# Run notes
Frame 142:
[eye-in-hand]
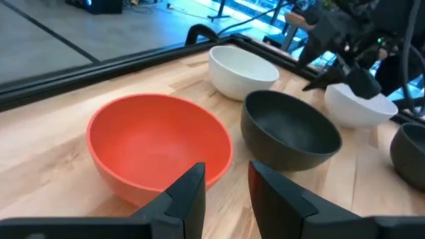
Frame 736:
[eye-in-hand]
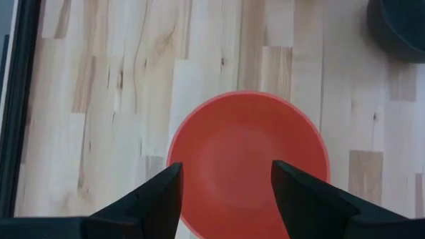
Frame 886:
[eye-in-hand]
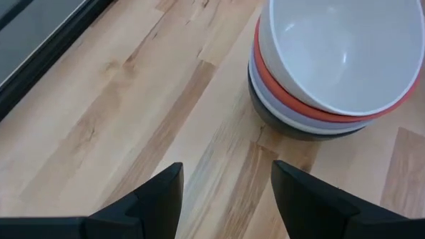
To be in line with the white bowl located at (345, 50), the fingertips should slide 13.8 cm to the right.
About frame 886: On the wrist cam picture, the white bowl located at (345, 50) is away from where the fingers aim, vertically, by 5.3 cm up.
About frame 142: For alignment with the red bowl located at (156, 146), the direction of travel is left.
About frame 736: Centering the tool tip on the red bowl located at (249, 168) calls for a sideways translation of 4.6 cm to the right.
